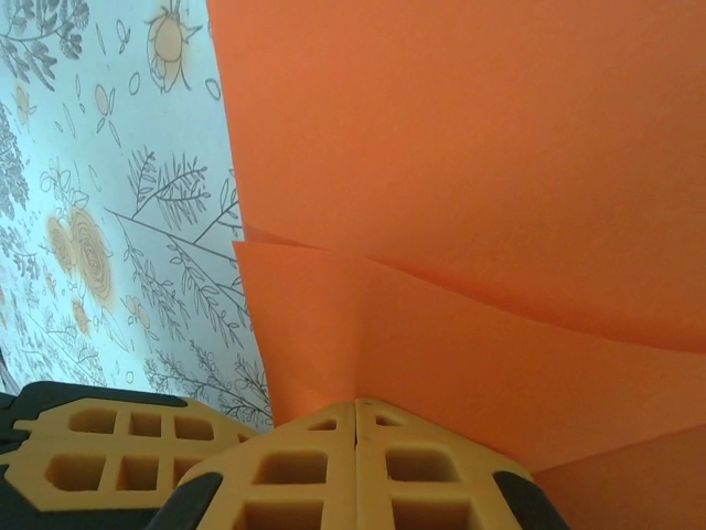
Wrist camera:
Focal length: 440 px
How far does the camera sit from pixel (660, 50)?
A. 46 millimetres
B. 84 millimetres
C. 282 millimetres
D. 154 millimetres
A. 46 millimetres
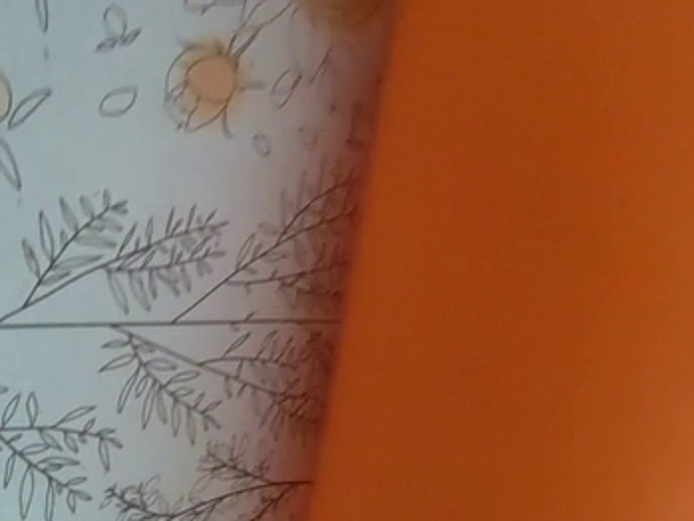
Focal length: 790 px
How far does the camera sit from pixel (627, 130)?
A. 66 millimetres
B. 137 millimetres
B. 137 millimetres
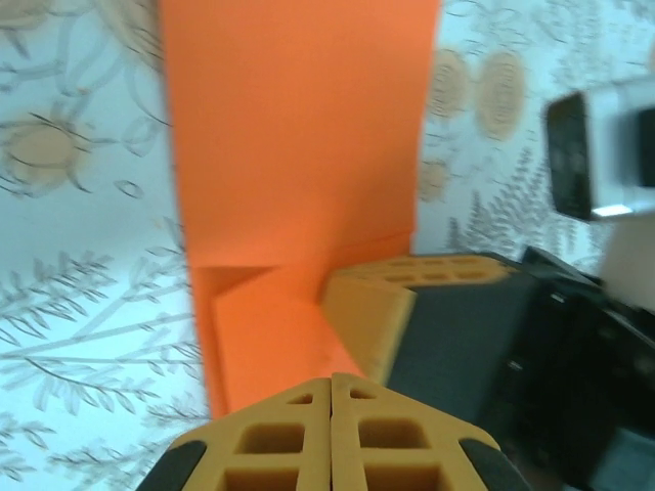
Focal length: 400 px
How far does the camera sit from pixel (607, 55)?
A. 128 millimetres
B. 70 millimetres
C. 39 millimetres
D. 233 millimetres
D. 233 millimetres
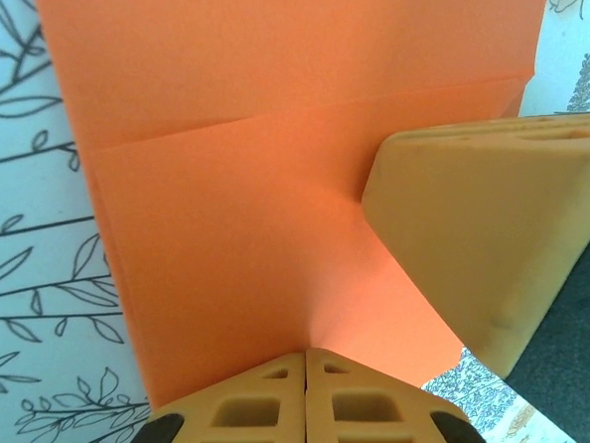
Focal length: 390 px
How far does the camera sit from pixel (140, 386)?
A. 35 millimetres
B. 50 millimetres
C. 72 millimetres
C. 72 millimetres
